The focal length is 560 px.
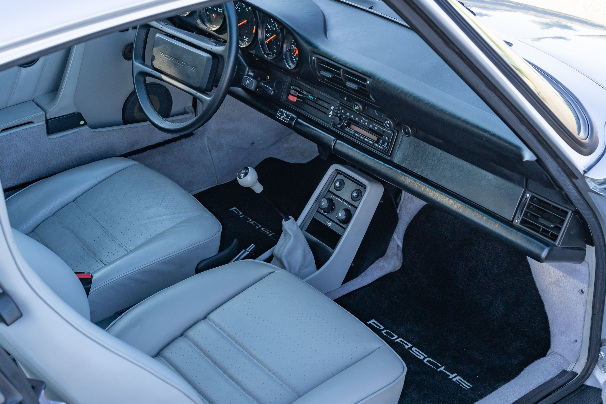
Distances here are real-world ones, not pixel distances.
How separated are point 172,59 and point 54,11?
176 centimetres

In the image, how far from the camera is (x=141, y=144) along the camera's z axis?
109 inches

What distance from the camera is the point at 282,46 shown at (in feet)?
7.04

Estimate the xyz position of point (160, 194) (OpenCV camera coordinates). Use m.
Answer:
(-0.55, -0.03, 2.14)

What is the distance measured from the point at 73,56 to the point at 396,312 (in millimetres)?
1740

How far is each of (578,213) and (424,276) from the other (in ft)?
3.03

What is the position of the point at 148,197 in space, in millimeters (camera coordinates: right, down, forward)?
(-594, -19, 2122)

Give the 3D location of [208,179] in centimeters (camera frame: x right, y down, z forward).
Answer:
(-51, -12, 301)

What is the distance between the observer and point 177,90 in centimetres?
281

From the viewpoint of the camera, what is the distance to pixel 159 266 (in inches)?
75.3

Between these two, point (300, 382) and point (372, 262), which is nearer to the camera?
point (300, 382)

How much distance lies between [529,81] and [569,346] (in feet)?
3.73

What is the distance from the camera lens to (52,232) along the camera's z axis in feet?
6.60

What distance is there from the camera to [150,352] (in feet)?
4.86

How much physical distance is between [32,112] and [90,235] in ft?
2.31

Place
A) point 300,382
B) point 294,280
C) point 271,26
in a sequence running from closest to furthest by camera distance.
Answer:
point 300,382
point 294,280
point 271,26

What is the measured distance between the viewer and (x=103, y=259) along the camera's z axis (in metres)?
1.92

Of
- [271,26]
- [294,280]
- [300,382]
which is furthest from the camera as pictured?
[271,26]

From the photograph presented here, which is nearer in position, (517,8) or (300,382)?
(300,382)

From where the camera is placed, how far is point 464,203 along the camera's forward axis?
1.83 metres

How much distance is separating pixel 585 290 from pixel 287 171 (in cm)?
166

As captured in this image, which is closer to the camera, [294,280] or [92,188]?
[294,280]

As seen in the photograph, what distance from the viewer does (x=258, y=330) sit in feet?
5.11
